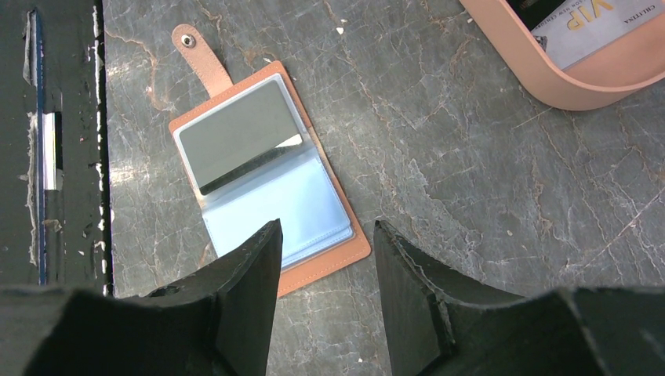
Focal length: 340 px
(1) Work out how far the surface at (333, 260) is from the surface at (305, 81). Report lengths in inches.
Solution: 5.2in.
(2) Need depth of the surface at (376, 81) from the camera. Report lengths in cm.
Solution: 24.3cm.
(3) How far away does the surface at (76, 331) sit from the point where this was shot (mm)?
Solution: 34mm.
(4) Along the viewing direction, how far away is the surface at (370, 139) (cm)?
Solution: 24.0cm.
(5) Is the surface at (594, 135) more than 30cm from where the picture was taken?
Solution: No.
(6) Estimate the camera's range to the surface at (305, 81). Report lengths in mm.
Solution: 254mm.
